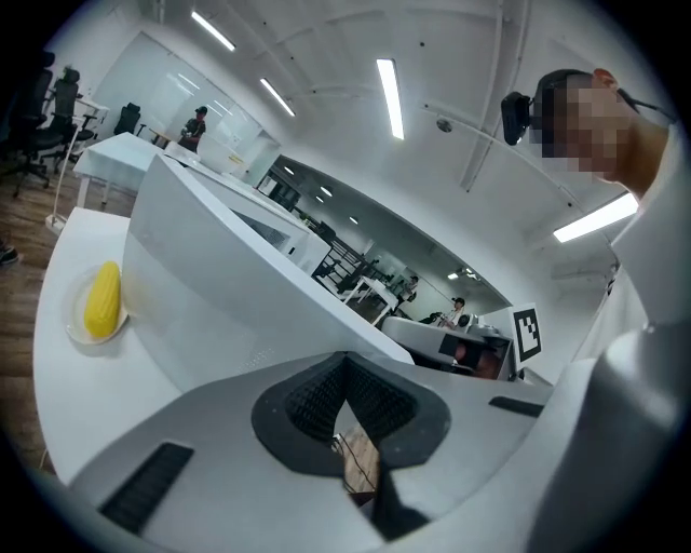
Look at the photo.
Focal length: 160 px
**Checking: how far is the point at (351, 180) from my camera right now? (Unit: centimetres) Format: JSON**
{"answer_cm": 354}

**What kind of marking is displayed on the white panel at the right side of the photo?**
A black-and-white square marker pattern

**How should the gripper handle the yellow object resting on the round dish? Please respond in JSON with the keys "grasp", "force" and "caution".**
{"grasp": "close the jaws around the middle of the yellow object, across its narrow side", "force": "gentle but firm", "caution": "lift it straight up so as not to drag or tip the dish"}

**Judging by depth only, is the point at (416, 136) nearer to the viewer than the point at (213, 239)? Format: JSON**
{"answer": false}

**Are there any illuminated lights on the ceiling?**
Yes, several are illuminated.

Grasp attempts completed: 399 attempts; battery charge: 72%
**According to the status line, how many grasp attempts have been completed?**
399 attempts

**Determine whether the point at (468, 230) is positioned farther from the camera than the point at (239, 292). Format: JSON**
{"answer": true}

